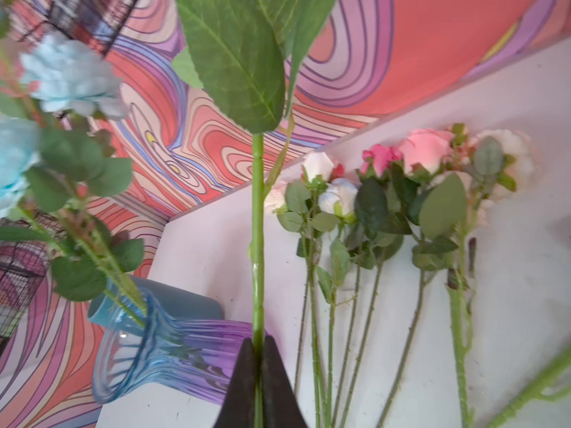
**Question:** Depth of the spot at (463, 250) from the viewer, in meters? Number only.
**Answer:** 0.275

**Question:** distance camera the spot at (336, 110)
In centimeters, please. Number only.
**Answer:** 48.9

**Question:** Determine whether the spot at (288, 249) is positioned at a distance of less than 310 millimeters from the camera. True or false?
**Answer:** False.

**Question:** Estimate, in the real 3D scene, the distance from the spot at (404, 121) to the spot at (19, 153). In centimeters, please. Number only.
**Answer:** 49.2

